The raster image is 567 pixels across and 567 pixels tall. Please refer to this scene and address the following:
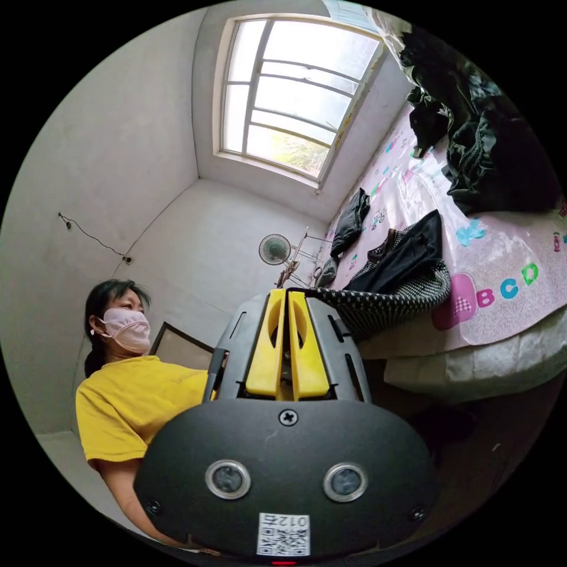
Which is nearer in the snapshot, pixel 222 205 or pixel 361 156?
pixel 361 156

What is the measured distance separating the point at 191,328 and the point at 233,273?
0.89 meters

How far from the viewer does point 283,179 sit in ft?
7.78

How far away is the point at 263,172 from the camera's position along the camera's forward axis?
7.684 ft

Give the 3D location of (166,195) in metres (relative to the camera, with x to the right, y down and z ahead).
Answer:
(-2.088, -1.648, 2.205)

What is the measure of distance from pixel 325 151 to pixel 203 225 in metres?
2.17

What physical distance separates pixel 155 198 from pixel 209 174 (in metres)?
1.19

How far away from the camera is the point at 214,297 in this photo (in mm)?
1982

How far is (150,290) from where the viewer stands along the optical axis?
1813 millimetres

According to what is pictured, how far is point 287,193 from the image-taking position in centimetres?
258.0

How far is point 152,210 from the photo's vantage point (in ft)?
6.80

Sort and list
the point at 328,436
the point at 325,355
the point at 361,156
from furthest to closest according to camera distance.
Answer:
1. the point at 361,156
2. the point at 325,355
3. the point at 328,436

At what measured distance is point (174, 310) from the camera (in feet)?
5.95

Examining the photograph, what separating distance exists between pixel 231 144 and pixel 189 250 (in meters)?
1.99

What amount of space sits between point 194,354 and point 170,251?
1.51 meters

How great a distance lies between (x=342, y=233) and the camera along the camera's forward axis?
4.204 feet

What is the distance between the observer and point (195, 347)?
1.72 m

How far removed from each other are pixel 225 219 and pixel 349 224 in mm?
2037

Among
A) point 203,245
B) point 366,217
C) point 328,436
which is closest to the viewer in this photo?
point 328,436

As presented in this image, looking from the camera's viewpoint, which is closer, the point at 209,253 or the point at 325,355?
the point at 325,355

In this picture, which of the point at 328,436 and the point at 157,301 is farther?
the point at 157,301

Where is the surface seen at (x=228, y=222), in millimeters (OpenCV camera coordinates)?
(-923, -1067, 2447)

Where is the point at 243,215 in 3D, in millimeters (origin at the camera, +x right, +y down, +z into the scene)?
(-716, -1237, 2557)
